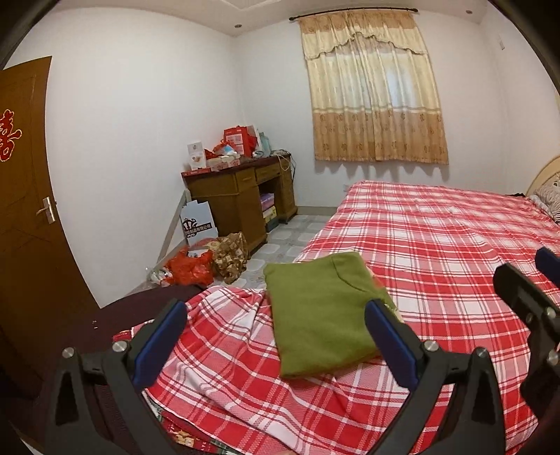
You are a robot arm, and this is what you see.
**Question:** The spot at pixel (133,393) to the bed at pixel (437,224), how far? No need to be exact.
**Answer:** 92 centimeters

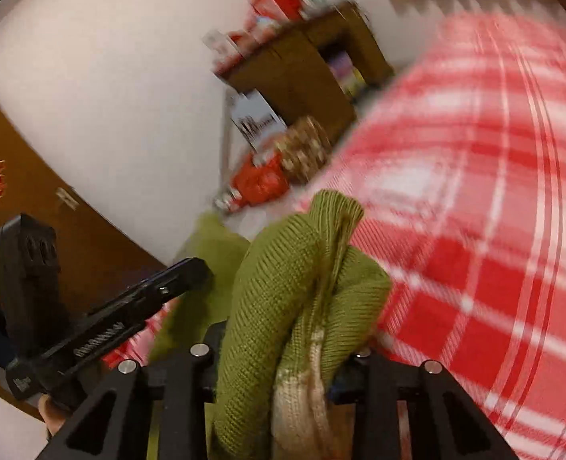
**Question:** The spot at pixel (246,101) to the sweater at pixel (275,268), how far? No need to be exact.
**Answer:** 160 centimeters

